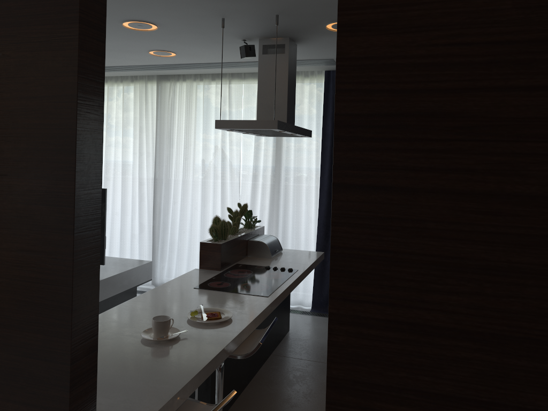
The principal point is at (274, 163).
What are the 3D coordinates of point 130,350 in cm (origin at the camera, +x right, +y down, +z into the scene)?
(-62, 81, 205)

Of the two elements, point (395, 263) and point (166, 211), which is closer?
point (395, 263)

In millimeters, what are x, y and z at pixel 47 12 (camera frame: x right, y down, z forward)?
(-584, -391, 1220)

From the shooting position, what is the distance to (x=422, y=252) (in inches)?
37.5

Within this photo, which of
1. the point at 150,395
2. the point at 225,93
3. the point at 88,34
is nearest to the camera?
the point at 88,34

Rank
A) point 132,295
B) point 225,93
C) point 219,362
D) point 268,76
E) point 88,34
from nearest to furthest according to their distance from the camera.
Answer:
1. point 88,34
2. point 219,362
3. point 268,76
4. point 132,295
5. point 225,93

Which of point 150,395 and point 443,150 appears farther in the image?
point 150,395

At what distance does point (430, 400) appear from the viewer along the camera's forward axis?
948mm

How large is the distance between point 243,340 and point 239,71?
136 inches

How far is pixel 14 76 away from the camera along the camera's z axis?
125 cm

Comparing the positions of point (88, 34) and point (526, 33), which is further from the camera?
point (88, 34)

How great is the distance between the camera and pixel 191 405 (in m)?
1.79

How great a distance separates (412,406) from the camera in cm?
96

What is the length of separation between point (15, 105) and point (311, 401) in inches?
108

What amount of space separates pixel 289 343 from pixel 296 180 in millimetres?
1706

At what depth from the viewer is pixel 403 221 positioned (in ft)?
3.16

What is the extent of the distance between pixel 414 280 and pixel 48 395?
0.98 metres

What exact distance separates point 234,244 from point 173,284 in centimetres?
75

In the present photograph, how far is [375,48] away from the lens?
0.98m

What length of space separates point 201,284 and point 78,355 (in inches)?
74.9

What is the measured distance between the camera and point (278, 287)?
311 cm

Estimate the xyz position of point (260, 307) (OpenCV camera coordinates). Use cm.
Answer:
(-7, 82, 269)

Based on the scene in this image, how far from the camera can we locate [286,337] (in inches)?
168
